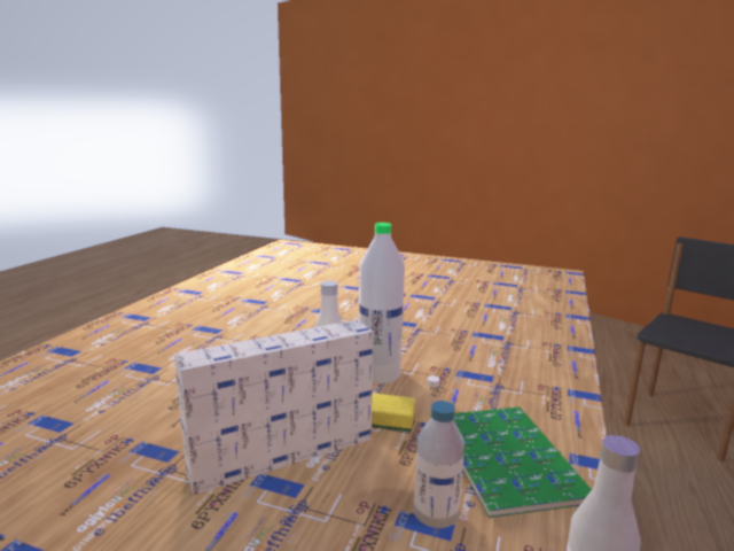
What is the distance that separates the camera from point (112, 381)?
1.023m

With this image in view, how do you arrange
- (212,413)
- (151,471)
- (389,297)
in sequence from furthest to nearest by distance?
(389,297) → (151,471) → (212,413)

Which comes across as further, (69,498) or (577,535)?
(69,498)

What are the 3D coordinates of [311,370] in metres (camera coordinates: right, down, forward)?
(-0.081, 0.138, 0.761)

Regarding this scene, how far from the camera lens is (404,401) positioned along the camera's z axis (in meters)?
0.908

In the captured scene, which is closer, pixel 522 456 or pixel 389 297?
pixel 522 456

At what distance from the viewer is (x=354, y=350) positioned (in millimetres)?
790

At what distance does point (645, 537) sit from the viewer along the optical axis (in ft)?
5.936

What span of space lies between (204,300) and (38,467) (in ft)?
2.405

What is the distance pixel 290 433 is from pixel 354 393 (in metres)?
0.114

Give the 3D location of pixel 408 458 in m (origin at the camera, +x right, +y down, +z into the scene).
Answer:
(0.065, 0.284, 0.808)

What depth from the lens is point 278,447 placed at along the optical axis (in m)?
0.770

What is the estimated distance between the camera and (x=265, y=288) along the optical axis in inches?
62.15

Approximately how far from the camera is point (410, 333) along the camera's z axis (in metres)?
1.272

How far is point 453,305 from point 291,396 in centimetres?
79.2

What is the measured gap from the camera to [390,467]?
2.581 ft

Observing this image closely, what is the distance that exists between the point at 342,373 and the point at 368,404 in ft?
0.266

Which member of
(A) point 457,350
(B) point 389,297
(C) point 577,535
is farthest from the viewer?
(A) point 457,350

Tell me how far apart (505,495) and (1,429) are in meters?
0.811

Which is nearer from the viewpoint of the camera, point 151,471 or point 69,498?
point 69,498

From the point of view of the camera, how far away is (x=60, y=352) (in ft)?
3.742

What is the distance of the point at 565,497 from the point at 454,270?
3.710ft

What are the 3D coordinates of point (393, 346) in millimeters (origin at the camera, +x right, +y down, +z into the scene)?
(53, 138, 1019)
